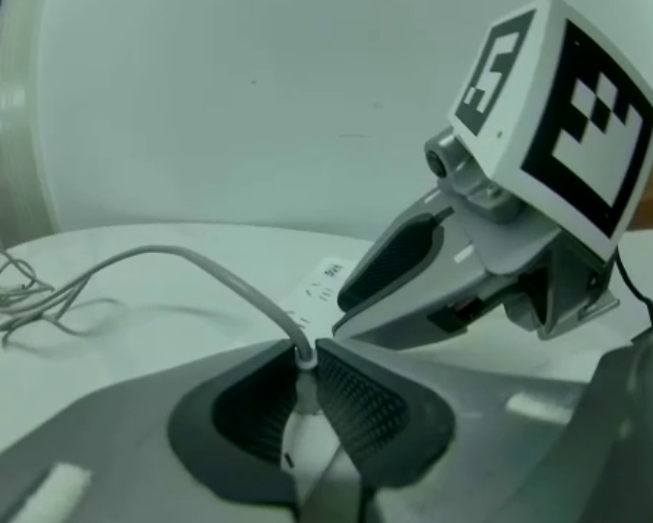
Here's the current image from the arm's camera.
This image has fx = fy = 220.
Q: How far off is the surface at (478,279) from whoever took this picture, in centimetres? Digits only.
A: 8.8
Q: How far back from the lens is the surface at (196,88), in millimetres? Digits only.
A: 263
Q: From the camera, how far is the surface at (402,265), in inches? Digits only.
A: 6.3
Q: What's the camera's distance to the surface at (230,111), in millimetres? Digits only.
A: 289
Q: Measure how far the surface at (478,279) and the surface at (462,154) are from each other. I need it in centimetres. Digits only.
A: 7.9
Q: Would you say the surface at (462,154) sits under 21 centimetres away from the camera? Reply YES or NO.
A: YES
